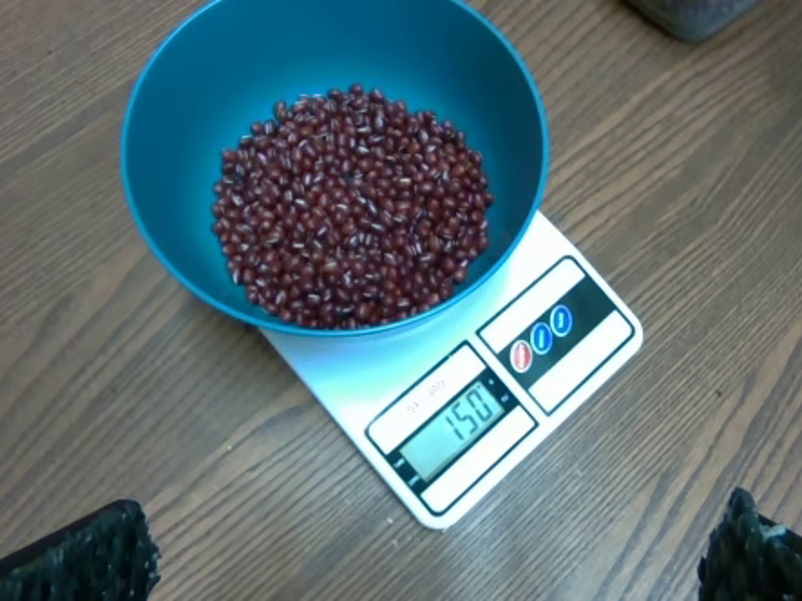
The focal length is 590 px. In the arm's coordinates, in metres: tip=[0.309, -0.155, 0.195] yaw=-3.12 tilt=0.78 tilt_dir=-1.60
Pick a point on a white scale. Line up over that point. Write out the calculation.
White scale: at (448, 391)
Spot straight below the gripper: (417, 526)
Offset right in the picture ~ 0.013 m
Offset up in the picture ~ 0.063 m
Picture right, in the arm's axes = (cos(yaw), sin(yaw)) = (cos(-3.12), sin(-3.12)) = (-1.000, -0.022)
Picture up, in the arm's axes = (-sin(yaw), cos(yaw)) = (0.022, -1.000)
Move = offset right * picture right + offset up * picture up = 0.013 * (-1.000, -0.022) + 0.063 * (0.022, -1.000) = (-0.012, -0.063) m
Goal = tip + move = (0.309, -0.155) + (-0.012, -0.063) = (0.297, -0.218) m
Length of the move = sqrt((-0.012)**2 + (-0.063)**2) = 0.064 m
Lined up already (within 0.02 m)? 0.064 >= 0.02, so no
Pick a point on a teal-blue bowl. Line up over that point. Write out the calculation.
Teal-blue bowl: at (254, 53)
Spot straight below the gripper: (417, 526)
Offset right in the picture ~ -0.082 m
Offset up in the picture ~ 0.208 m
Picture right, in the arm's axes = (cos(yaw), sin(yaw)) = (cos(-3.12), sin(-3.12)) = (-1.000, -0.022)
Picture up, in the arm's axes = (-sin(yaw), cos(yaw)) = (0.022, -1.000)
Move = offset right * picture right + offset up * picture up = -0.082 * (-1.000, -0.022) + 0.208 * (0.022, -1.000) = (0.087, -0.206) m
Goal = tip + move = (0.309, -0.155) + (0.087, -0.206) = (0.396, -0.361) m
Length of the move = sqrt(0.087**2 + (-0.206)**2) = 0.224 m
Lined up already (within 0.02 m)? 0.224 >= 0.02, so no
